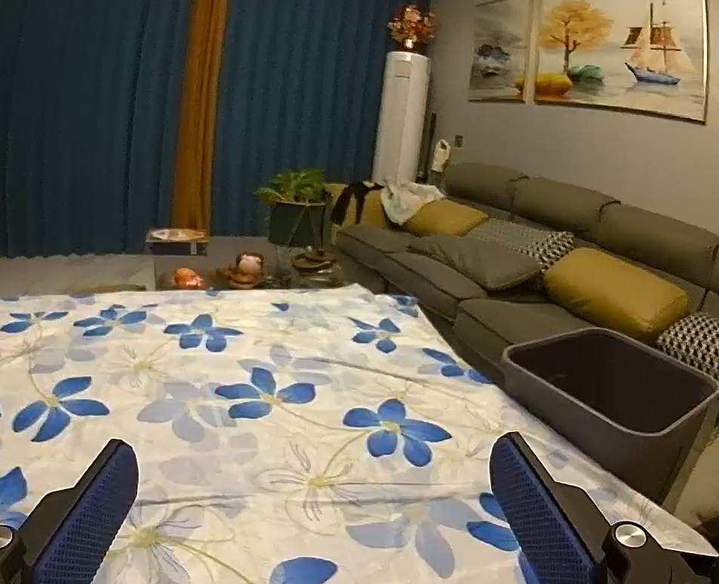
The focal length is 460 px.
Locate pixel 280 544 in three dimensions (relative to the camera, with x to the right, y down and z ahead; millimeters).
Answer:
(-49, 165, 264)

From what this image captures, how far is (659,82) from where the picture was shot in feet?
5.818

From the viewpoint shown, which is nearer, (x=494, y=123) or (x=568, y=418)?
(x=568, y=418)

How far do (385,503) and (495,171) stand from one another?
9.067ft

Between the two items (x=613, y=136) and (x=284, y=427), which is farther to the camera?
(x=613, y=136)

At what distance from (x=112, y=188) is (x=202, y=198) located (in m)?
0.666

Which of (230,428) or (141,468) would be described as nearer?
(141,468)

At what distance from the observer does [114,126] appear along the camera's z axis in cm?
270.0

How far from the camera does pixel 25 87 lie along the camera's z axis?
229.7cm

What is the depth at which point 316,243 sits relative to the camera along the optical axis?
5.001 feet

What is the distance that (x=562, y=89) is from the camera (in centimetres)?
236.1

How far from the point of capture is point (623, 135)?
2.036m

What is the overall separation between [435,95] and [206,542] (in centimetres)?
377.1

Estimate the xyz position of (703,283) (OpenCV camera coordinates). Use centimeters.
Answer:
(144.9, -6.1, 152.3)

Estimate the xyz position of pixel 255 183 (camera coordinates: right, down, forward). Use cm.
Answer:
(-76.1, -81.8, 329.5)

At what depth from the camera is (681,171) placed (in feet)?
5.709

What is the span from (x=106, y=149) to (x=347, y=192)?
1.704 meters

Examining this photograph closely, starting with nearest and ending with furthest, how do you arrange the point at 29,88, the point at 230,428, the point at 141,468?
the point at 141,468 < the point at 230,428 < the point at 29,88

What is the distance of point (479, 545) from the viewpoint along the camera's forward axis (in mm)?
283

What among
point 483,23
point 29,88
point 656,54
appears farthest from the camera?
point 483,23

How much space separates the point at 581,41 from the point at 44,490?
2939 mm

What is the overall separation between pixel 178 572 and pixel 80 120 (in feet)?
10.667

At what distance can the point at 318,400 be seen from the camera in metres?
0.446
